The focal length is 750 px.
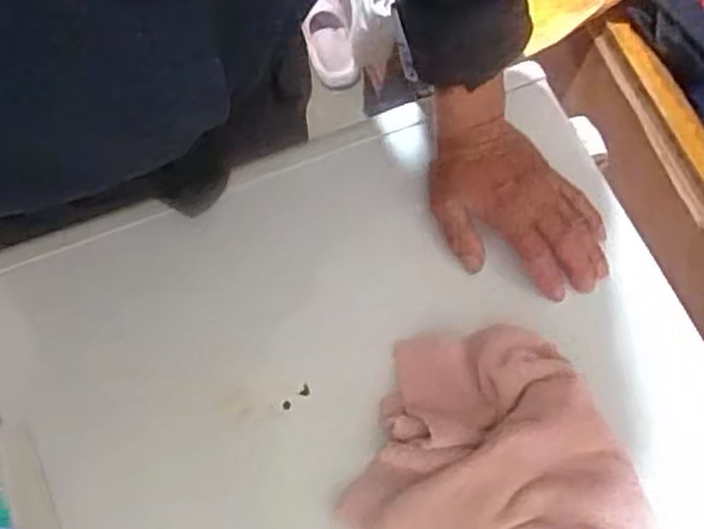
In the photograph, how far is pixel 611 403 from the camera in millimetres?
568

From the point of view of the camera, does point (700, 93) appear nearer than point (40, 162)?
No

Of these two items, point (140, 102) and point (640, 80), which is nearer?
point (140, 102)

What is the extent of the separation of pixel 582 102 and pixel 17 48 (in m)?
0.70

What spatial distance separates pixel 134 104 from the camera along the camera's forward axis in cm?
35.2

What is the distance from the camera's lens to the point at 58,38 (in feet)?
0.86

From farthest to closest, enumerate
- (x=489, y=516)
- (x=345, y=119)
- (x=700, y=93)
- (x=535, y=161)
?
(x=345, y=119) > (x=700, y=93) > (x=535, y=161) > (x=489, y=516)

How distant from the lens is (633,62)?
0.77 metres

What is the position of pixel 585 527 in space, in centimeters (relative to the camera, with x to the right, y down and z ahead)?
(15.7, 17.8, 52.4)

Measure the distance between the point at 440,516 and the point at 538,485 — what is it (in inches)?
2.71

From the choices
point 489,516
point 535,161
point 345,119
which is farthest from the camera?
point 345,119

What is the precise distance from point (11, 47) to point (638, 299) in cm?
50.6

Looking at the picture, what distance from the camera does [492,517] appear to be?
512 millimetres

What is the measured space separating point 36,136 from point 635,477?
17.48 inches

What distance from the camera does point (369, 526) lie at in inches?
20.19

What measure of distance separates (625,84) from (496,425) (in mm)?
413

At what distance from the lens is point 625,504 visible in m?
0.53

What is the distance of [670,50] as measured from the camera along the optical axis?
73.1 centimetres

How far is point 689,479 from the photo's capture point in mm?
563

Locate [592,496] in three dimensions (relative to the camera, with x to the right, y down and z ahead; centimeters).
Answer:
(16.1, 15.6, 52.4)

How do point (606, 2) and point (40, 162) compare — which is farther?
point (606, 2)

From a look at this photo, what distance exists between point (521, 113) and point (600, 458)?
0.31 m

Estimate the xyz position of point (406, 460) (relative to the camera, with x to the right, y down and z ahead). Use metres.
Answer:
(0.037, 0.134, 0.521)
